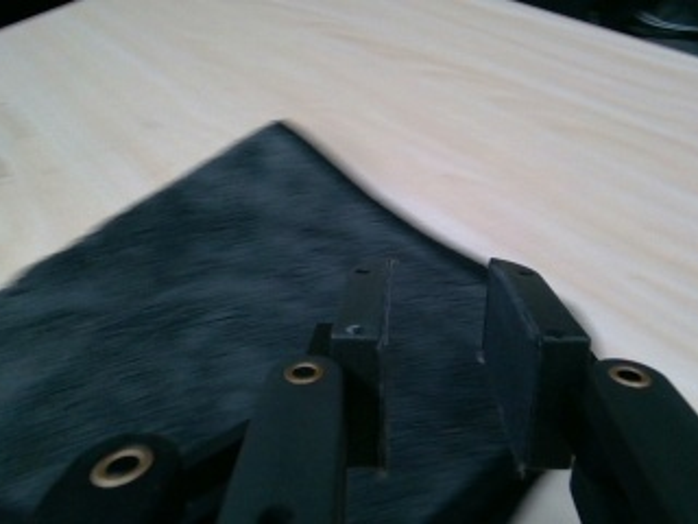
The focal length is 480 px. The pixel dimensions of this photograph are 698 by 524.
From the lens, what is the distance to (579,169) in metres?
0.227

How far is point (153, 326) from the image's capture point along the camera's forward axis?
0.190 metres

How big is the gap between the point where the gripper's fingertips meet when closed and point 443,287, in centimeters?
7.8

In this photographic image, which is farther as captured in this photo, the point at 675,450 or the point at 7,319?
the point at 7,319

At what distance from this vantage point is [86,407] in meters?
0.173

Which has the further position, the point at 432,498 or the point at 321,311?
the point at 321,311

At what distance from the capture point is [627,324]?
6.81 inches

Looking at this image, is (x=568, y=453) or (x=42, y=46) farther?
(x=42, y=46)

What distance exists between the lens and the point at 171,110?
12.00 inches

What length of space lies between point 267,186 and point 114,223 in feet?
0.225

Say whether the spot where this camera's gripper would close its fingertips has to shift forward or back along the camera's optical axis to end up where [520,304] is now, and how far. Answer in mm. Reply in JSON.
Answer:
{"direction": "back", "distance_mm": 29}

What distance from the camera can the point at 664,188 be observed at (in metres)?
0.212

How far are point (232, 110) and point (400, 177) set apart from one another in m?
0.123

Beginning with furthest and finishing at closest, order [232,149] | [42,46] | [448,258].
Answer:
[42,46]
[232,149]
[448,258]

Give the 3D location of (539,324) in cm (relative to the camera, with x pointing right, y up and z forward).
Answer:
(3.1, -1.0, 7.5)

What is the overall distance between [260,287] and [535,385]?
141mm

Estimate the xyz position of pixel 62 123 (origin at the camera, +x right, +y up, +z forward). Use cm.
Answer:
(-17.8, 8.6, 31.1)

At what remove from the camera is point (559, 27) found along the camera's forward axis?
0.314 meters

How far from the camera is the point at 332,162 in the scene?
23.2cm

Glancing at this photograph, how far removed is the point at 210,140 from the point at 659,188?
0.782 ft

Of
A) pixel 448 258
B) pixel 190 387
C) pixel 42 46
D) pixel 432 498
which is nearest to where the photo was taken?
pixel 432 498

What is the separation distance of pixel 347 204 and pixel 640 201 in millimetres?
136

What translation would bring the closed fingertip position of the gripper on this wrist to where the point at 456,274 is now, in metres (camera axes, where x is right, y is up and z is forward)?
(0.025, 0.002, 0.078)

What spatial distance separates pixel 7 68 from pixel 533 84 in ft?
1.227

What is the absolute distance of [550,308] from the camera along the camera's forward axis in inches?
3.10

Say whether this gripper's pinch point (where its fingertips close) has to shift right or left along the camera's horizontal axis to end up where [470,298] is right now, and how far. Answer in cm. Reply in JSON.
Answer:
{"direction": "right", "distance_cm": 2.8}

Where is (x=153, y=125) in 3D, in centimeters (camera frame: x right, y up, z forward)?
(-11.7, 8.2, 29.6)
